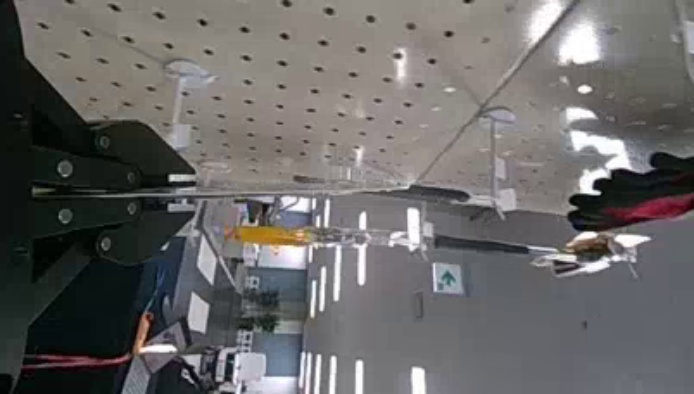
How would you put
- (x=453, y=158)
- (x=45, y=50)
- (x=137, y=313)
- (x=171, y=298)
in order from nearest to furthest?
(x=45, y=50) < (x=453, y=158) < (x=137, y=313) < (x=171, y=298)

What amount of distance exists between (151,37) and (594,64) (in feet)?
1.119

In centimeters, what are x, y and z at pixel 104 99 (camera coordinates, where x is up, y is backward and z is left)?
(9.2, -35.1, 22.9)

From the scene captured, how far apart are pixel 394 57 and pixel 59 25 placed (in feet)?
0.812

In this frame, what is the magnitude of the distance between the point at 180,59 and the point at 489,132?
0.296 m

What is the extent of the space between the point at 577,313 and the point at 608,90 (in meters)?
1.887

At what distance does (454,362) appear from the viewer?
263.3 cm

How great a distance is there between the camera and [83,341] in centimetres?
129.6

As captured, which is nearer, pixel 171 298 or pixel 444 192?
pixel 444 192

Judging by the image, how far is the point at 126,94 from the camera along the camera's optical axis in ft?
1.125

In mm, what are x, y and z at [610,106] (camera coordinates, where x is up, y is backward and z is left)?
(83, -340, -241)

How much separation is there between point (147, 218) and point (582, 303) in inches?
84.70

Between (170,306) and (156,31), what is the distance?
173.2 centimetres

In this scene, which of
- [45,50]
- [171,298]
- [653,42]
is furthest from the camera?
[171,298]

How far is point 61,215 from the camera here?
0.092 metres

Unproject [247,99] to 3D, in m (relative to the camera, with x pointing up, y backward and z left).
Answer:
(0.091, -0.350, 0.092)

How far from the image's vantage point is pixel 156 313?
155.8 centimetres

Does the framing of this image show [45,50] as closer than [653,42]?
No

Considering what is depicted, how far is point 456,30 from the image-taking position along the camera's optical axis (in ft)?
0.871

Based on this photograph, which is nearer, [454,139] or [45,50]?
[45,50]

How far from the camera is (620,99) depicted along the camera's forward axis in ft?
1.084

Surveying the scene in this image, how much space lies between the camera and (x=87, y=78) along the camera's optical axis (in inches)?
12.77

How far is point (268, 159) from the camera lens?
45.8 centimetres
